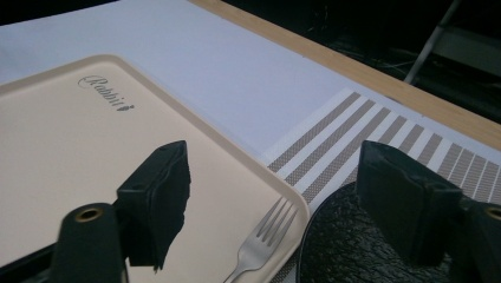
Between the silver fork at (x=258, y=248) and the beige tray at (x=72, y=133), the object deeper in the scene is the beige tray.
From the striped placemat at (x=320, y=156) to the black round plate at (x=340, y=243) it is ten centimetres.
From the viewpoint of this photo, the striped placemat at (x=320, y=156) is twenty-eight centimetres away.
